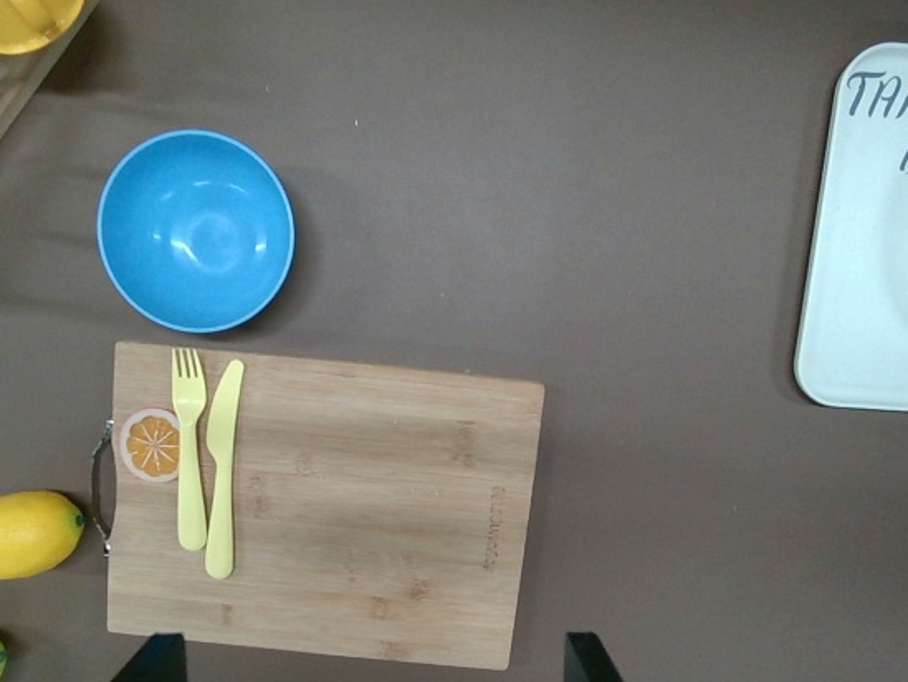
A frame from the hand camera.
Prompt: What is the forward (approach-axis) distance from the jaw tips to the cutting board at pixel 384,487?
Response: about 33.3 cm

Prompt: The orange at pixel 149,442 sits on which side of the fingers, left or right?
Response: left

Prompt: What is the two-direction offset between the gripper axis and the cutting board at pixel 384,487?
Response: 1.6 cm left / 3.1 cm down

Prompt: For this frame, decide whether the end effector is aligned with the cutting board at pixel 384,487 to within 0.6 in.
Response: no

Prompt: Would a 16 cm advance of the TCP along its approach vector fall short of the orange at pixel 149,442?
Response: yes

